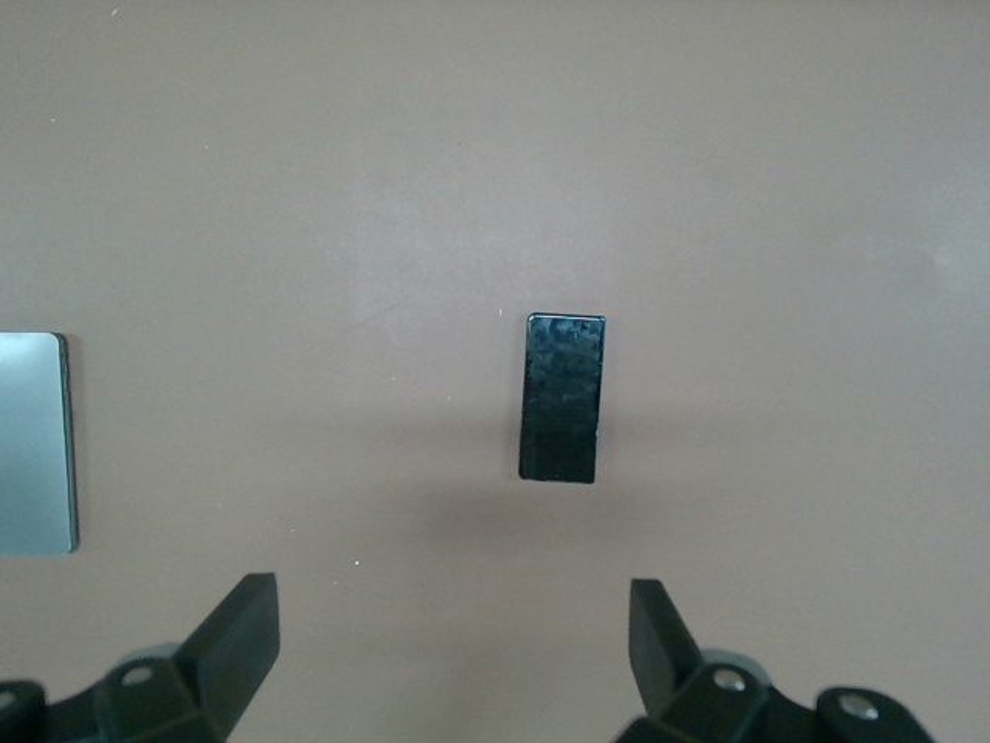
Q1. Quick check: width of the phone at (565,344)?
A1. 0.071 metres

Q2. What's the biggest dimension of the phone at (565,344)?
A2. 0.156 metres

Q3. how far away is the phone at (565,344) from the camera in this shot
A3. 0.558 metres

